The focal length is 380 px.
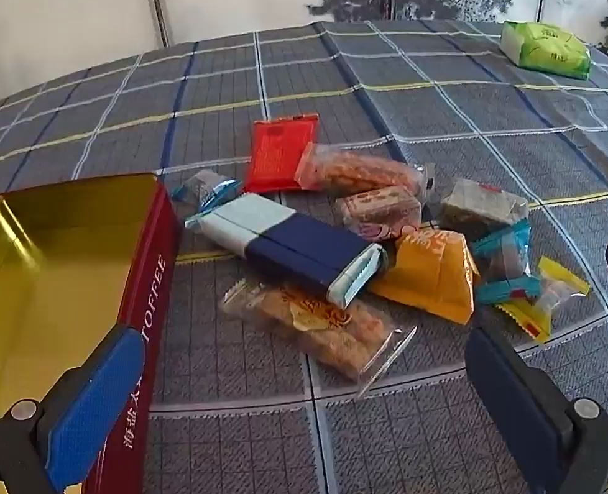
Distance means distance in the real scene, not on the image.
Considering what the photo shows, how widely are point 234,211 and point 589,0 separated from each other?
48.71 inches

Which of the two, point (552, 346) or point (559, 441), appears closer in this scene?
point (559, 441)

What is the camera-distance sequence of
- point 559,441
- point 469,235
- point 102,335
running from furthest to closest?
1. point 469,235
2. point 102,335
3. point 559,441

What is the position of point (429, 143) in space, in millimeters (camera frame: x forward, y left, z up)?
(334, -118, 95)

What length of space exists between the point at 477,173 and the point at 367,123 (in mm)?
121

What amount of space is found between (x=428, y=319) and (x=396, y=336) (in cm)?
2.3

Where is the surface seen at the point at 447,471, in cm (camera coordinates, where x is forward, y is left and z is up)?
(15.6, -7.0, -11.3)

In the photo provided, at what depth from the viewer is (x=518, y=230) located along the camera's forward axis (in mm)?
220

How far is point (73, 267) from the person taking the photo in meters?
0.257

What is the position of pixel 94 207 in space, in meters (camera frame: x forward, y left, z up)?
(0.269, 0.165, 0.029)

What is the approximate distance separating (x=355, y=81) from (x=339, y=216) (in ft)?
0.791

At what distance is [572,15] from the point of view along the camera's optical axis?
77.0 cm

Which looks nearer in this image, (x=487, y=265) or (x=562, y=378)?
(x=562, y=378)

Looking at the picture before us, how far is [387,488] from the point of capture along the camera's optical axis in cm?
15.5

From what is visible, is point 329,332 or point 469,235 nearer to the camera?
point 329,332

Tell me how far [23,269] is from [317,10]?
29.04 inches

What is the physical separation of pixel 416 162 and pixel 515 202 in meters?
0.100

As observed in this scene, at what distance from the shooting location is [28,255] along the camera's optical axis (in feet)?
0.871

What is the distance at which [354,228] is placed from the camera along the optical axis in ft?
0.792

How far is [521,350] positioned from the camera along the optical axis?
195 millimetres

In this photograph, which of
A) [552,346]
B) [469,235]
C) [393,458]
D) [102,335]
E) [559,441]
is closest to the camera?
[559,441]

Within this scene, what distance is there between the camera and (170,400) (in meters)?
0.191

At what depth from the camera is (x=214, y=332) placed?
220mm
